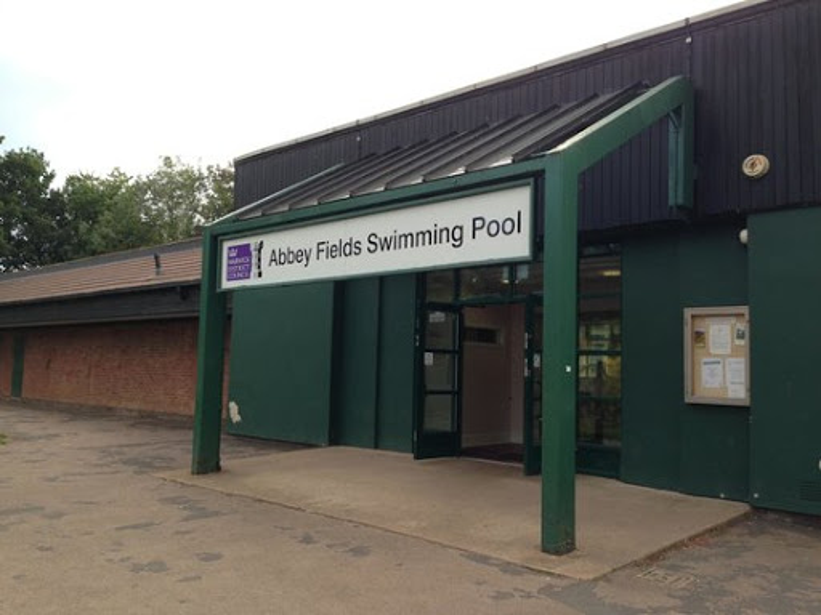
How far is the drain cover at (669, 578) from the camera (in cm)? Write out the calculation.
Opposite edges: (639, 573), (693, 583)
Real span ≈ 37.5 cm
Span in the image = √((693 - 639)² + (583 - 573)²) = 55 px
Focal length ≈ 750 px
Distance = focal length · real span / span in the image = 750 · 37.5 / 55 = 511.4 cm
